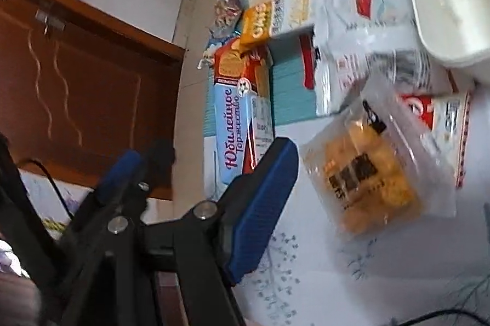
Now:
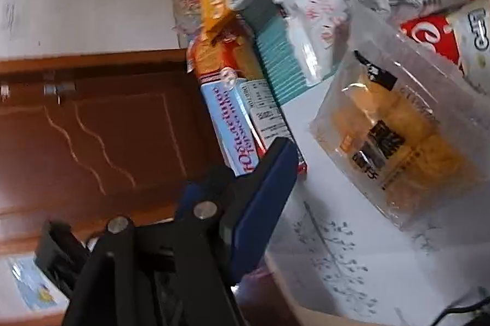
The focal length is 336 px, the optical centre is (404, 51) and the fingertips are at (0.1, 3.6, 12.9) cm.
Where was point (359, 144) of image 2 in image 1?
[340, 168]
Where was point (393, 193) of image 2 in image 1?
[350, 214]
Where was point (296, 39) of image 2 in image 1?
[320, 78]
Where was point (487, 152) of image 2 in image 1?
[434, 197]
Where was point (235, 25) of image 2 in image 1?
[262, 48]
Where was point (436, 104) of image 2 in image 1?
[408, 153]
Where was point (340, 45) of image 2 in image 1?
[352, 93]
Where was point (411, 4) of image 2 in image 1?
[410, 83]
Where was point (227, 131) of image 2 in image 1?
[223, 128]
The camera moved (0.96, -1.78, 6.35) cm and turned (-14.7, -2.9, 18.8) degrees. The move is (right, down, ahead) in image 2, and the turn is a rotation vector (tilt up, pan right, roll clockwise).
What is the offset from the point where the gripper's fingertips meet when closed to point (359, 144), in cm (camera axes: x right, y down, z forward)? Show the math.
In image 1: (340, 168)
Lens distortion: too large to triangulate
Depth ≈ 16.2 cm
Right of the camera = (x - centre x) × depth / focal length = (359 - 404) × 16.2 / 336 = -2.2 cm
Down from the camera = (y - centre y) × depth / focal length = (144 - 51) × 16.2 / 336 = 4.5 cm
From the fingertips = (right, down, depth) - fingertips = (-2.2, 4.5, 16.2) - (0.1, 3.6, 12.9) = (-2.3, 0.9, 3.3) cm
Between the fingers? no
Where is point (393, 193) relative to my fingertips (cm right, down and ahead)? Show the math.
In image 1: (350, 214)
Lens distortion: too large to triangulate
Depth ≈ 16.5 cm
Right of the camera ≈ -0.6 cm
Down from the camera ≈ 7.5 cm
From the fingertips = (right, down, depth) - fingertips = (-0.6, 7.5, 16.5) - (0.1, 3.6, 12.9) = (-0.7, 3.9, 3.6) cm
Between the fingers? no
